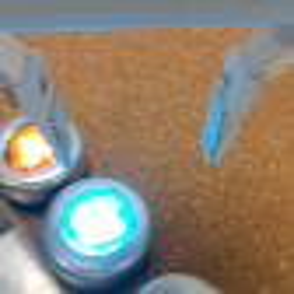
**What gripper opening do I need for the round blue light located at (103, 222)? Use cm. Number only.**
4.4

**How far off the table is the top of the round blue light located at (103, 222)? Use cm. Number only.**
4.6

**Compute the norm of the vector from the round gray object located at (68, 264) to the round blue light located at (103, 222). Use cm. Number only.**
3.0

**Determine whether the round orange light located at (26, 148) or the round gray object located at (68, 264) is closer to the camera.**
round gray object

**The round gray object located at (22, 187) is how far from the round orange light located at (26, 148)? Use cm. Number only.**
2.7

